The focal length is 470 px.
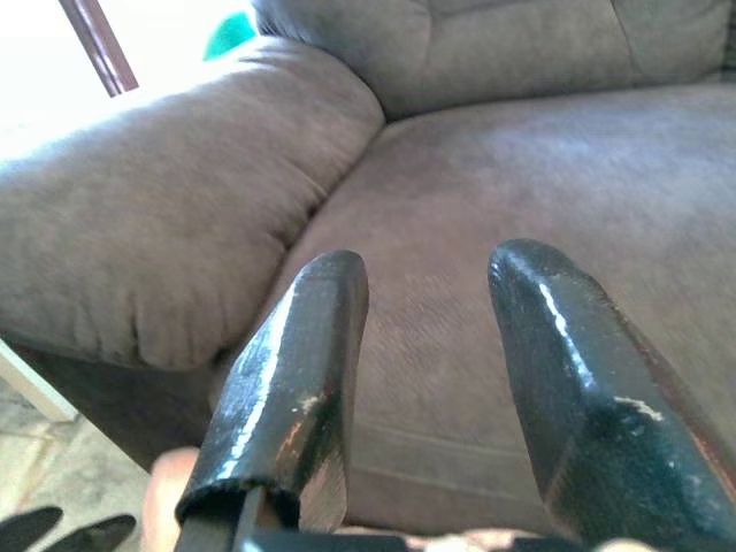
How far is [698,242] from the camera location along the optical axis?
29.8cm

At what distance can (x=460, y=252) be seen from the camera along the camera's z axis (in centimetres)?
34.5

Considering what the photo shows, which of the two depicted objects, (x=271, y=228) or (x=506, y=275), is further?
(x=271, y=228)

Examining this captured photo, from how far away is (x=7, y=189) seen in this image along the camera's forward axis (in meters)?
0.312

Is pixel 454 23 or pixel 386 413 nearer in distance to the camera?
pixel 386 413

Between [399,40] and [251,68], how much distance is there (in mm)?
205

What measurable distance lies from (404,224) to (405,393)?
14.7cm

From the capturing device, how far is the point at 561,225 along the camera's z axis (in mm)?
336

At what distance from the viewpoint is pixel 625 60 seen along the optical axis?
1.861 ft

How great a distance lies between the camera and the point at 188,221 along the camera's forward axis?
1.086 ft

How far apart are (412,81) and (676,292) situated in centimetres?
46.5

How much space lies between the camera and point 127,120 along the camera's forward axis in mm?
393

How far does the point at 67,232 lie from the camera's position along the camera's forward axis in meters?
0.296

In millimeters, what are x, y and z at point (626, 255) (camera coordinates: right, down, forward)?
(174, -5, 304)

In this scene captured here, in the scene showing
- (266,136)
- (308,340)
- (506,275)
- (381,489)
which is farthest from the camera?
(266,136)

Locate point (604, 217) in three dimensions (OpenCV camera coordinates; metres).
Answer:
(0.174, -0.033, 0.332)

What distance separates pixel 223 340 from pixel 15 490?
2.545 feet

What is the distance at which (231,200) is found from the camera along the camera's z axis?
365mm

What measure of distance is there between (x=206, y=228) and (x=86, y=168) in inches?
3.79

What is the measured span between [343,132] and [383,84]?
0.147 m

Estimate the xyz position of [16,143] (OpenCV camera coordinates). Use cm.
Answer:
(-27.9, -9.6, 36.7)

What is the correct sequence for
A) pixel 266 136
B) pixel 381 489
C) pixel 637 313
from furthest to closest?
pixel 266 136, pixel 381 489, pixel 637 313

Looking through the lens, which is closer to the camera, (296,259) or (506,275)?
(506,275)
